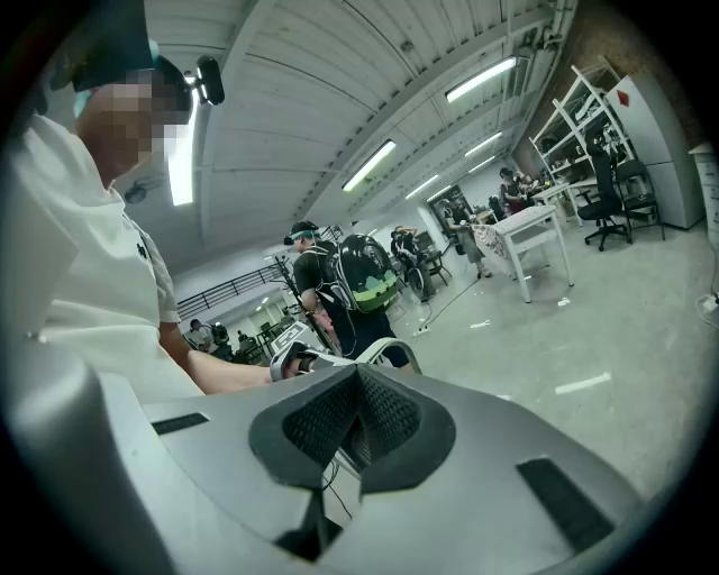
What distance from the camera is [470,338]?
1.38 m

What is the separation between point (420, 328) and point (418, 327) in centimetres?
15.8

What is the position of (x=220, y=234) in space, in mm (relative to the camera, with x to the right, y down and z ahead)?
(-2277, -840, 2282)

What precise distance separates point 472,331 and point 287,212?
3.43m

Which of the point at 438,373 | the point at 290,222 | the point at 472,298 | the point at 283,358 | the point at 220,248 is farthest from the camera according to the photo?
the point at 290,222

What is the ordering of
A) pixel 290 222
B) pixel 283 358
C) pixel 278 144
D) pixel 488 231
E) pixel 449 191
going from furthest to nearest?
pixel 449 191, pixel 290 222, pixel 488 231, pixel 278 144, pixel 283 358

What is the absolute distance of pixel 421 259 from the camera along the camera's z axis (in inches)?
106.93

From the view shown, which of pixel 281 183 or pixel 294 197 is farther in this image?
pixel 294 197

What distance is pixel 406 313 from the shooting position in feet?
9.43

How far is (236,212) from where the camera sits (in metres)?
2.12

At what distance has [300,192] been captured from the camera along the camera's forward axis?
8.555ft

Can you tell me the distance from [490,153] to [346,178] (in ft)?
13.53

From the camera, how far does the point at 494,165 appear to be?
3.31 meters

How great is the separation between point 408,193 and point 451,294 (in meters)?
3.19

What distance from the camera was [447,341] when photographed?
153.9cm

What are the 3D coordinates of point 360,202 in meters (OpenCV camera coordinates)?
(0.010, -2.095, 4.069)

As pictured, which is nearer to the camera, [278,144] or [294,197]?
[278,144]

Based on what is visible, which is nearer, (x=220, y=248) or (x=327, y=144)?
(x=327, y=144)

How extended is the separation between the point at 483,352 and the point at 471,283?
161.1 centimetres

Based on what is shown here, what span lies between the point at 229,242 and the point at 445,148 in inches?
201.57

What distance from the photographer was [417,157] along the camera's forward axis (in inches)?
118.97

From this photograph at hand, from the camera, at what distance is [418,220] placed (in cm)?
408.3

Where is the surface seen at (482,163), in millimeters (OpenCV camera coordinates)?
(3322, -3304, 3429)
